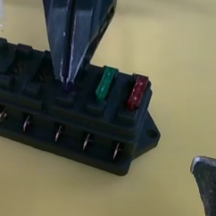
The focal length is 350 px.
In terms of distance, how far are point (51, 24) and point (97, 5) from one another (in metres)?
0.021

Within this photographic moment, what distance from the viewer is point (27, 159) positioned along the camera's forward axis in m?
0.173

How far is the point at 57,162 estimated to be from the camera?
17.4 cm

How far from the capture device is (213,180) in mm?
97

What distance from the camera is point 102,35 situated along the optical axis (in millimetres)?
163

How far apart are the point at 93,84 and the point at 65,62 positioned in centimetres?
2.1

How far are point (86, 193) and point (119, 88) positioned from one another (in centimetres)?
5.2

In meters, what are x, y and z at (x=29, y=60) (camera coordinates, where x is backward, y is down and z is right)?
(-0.177, -0.025, -0.040)

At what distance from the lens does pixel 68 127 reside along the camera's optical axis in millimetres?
165

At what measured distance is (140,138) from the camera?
18.0cm

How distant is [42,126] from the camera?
0.172m

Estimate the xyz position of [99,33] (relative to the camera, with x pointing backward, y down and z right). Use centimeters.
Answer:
(-15.8, -3.2, -0.4)

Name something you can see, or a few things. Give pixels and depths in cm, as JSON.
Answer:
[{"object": "fuse box", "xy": [58, 116], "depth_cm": 16.4}]

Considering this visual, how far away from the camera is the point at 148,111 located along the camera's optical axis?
192 millimetres
